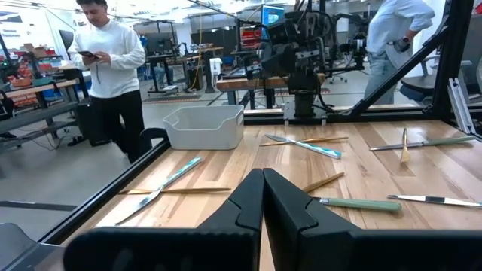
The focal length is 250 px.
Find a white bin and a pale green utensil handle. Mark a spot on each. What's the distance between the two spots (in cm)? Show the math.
White bin: at (205, 134), depth ≈ 60.3 cm
Pale green utensil handle: at (355, 203), depth ≈ 35.8 cm
Offset across the image ≈ 28.0 cm
Depth offset = 60.3 − 35.8 = 24.5 cm
Straight-line distance = √(offset across the image² + depth offset²) = √(28.0² + 24.5²) = 37.2 cm
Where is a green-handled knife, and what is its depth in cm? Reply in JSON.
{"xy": [442, 141], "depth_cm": 52.6}
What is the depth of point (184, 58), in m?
4.876
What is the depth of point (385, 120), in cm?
69.3
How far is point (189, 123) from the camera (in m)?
0.692
